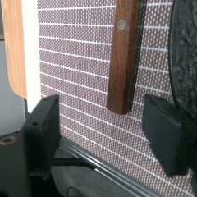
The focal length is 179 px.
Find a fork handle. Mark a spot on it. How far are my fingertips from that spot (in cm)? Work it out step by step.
Where the fingertips would meet: pixel (99, 110), depth ≈ 11.4 cm
Fork handle: pixel (121, 62), depth ≈ 11.5 cm
Ahead = object depth − fingertip depth = 11.5 − 11.4 = 0.1 cm
Right of the fingertips ≈ 1.5 cm
Down from the fingertips ≈ -3.1 cm
Straight-line distance = √(ahead² + right² + down²) = √(0.1² + 1.5² + (-3.1)²) = 3.4 cm
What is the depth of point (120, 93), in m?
0.12
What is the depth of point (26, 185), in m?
0.05
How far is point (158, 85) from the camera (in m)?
0.11
